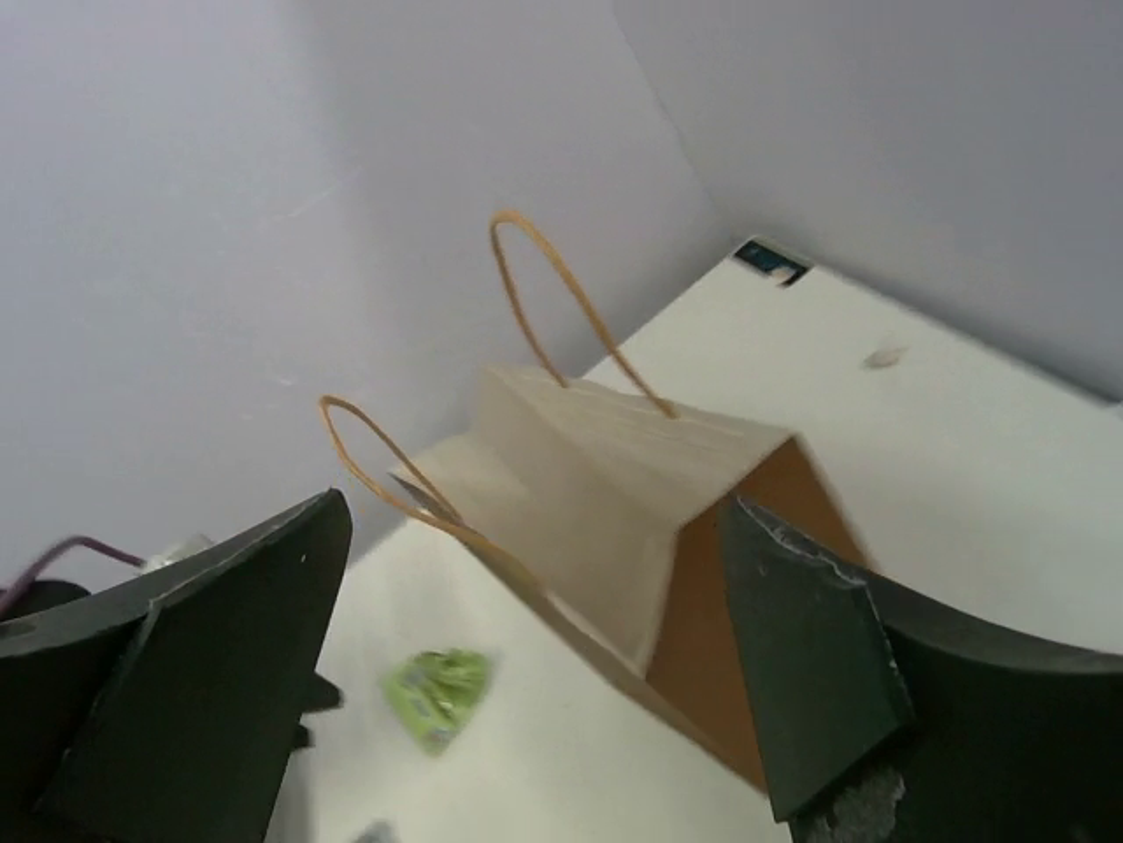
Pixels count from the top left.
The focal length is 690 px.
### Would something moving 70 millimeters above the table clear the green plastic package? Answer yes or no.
yes

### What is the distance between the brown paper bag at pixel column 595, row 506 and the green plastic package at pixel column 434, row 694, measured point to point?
410 millimeters

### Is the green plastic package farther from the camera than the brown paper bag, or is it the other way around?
the green plastic package

